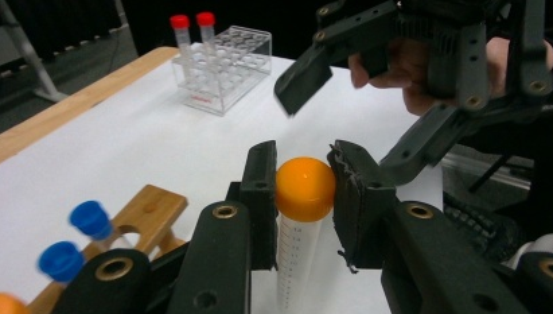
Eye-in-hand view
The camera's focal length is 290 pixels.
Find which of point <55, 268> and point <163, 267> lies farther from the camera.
point <55, 268>
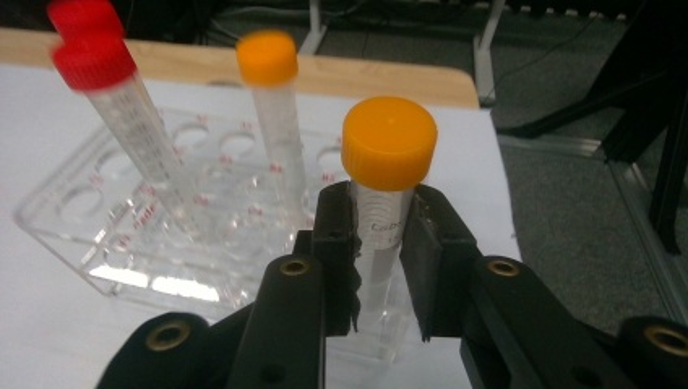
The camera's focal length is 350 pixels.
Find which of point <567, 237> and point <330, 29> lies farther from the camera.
point <330, 29>
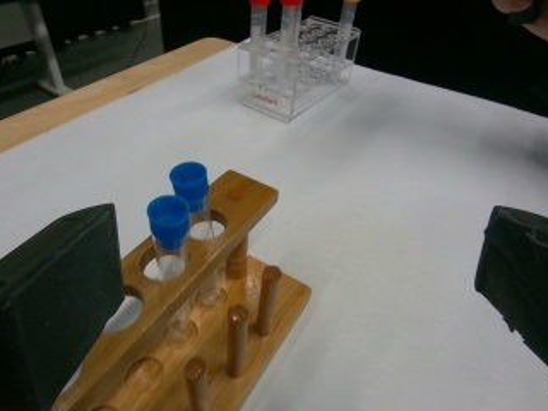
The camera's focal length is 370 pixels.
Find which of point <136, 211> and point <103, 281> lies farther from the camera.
point <136, 211>
